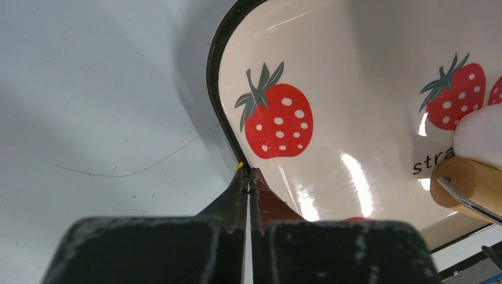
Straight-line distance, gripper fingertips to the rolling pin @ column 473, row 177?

approx 0.158 m

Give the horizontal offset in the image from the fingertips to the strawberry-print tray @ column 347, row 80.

Probably 0.058 m right.

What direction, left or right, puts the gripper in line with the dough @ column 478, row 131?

Going by the photo, right.

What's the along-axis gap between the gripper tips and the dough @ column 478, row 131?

Around 0.035 m forward.

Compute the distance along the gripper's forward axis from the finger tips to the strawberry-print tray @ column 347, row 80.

0.044 m.

